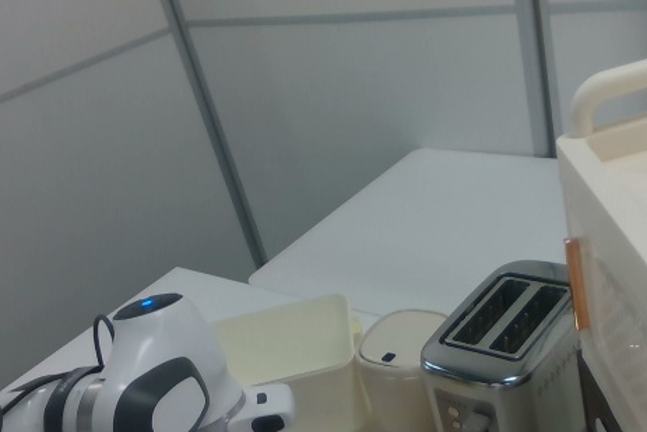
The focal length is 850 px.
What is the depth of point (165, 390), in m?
0.771
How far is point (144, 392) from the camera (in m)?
0.761
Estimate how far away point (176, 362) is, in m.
0.804
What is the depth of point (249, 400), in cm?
88.9
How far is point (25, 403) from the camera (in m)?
0.793
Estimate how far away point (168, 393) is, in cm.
77.2
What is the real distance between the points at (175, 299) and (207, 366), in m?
0.073
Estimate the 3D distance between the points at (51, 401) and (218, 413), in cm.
15.8
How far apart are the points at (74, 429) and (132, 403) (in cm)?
6.3
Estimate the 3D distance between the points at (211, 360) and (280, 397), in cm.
8.9
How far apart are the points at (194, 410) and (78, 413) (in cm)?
10.3
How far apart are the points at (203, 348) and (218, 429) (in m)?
0.086
